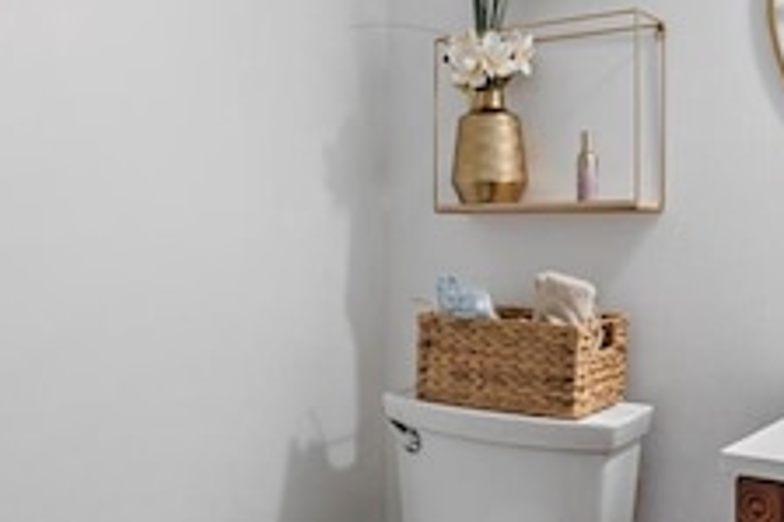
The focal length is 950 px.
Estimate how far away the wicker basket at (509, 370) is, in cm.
168.3
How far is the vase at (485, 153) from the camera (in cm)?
185.5
